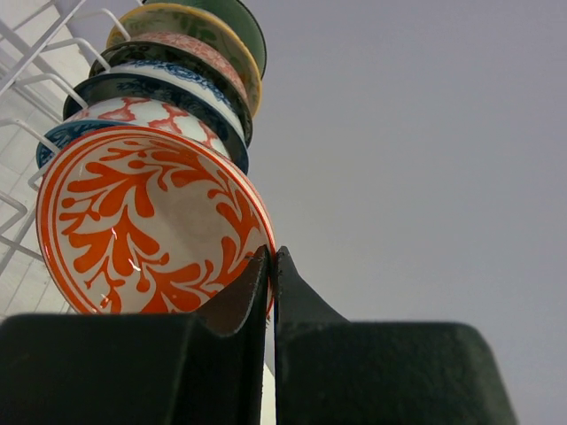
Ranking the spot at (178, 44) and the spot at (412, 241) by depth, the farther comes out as the spot at (412, 241).
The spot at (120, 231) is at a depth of 18.3 cm.
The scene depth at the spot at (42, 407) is 3.2 cm.
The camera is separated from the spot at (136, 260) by 18.7 cm.
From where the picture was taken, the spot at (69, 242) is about 17.1 cm away.
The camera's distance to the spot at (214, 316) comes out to 7.8 cm.
